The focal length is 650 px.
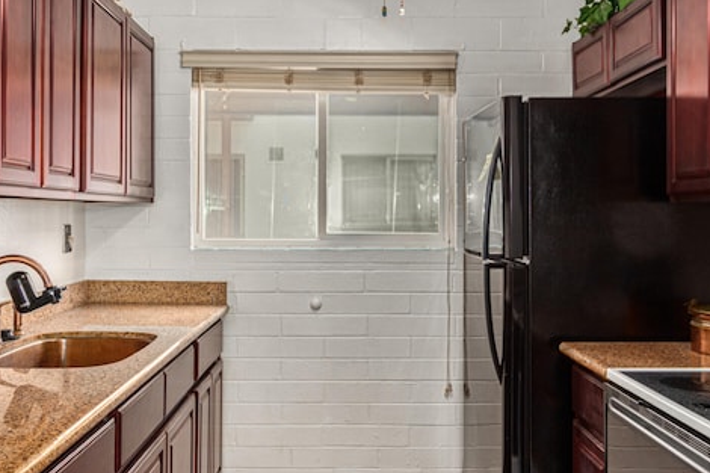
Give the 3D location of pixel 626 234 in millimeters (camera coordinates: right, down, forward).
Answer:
(929, -6, 2261)

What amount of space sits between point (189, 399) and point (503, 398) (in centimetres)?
116

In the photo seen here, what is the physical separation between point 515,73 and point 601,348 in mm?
1513

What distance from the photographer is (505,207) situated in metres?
2.29

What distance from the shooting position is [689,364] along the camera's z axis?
197 centimetres

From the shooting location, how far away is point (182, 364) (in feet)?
7.54

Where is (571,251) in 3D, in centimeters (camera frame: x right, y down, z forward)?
(74, 5, 226)

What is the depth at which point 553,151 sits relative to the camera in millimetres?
2247

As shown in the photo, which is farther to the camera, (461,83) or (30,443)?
(461,83)

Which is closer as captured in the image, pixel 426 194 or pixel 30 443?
pixel 30 443

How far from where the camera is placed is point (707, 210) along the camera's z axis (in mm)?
2305

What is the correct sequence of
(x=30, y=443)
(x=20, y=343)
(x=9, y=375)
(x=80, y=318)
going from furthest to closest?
1. (x=80, y=318)
2. (x=20, y=343)
3. (x=9, y=375)
4. (x=30, y=443)

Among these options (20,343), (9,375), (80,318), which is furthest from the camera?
(80,318)

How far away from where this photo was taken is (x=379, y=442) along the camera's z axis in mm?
3172

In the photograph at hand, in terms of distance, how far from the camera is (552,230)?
7.38 feet

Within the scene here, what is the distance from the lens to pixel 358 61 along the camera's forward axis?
311 centimetres

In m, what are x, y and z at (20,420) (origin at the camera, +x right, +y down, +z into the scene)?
(-0.71, 0.39, 1.36)

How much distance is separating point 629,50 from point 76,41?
195 centimetres

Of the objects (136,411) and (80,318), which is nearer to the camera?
(136,411)

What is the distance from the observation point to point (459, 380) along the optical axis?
3158 millimetres

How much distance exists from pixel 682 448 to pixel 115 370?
4.73 feet

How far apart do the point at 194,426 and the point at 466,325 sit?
51.1 inches

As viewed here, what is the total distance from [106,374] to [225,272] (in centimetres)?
141
